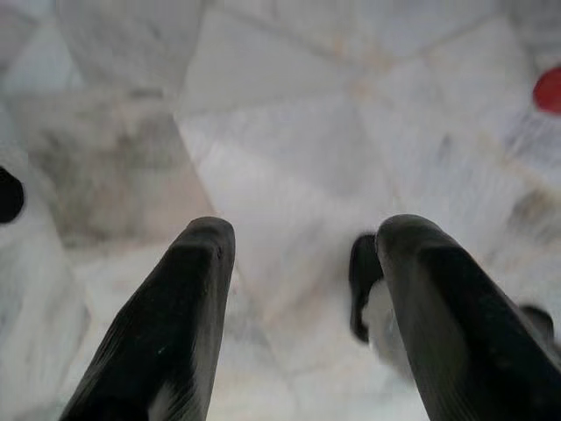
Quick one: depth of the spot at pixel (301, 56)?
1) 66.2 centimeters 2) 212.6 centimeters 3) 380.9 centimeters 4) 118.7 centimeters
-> 1
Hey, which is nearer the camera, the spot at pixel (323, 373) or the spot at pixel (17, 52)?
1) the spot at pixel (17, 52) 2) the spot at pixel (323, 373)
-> 2
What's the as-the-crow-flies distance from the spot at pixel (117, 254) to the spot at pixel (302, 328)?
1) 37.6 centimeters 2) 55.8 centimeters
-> 1
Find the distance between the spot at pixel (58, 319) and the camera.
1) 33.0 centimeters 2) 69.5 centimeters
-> 2
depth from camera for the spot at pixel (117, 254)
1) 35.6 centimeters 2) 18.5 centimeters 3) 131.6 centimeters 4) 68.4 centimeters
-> 4
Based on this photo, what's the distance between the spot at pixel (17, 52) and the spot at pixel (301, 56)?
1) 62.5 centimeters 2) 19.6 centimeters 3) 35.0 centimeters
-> 1
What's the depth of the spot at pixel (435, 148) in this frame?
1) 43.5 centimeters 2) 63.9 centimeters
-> 2
